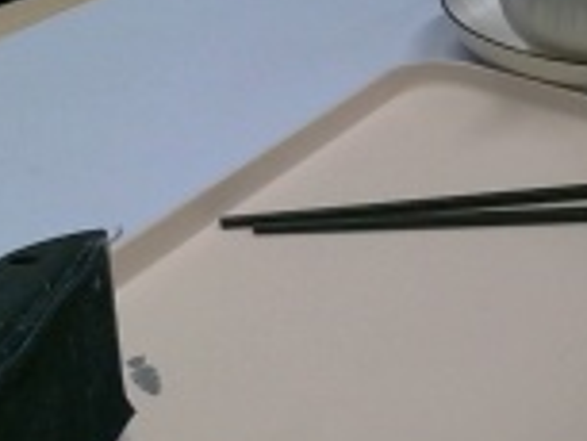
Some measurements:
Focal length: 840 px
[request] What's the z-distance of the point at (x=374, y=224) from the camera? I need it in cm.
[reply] 34.2 cm
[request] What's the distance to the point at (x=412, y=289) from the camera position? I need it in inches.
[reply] 12.1 in
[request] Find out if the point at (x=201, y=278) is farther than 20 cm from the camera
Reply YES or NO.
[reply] YES
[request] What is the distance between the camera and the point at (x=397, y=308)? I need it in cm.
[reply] 30.1 cm
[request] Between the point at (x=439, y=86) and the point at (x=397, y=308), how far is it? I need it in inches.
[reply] 7.2 in
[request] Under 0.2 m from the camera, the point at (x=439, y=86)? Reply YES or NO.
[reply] NO
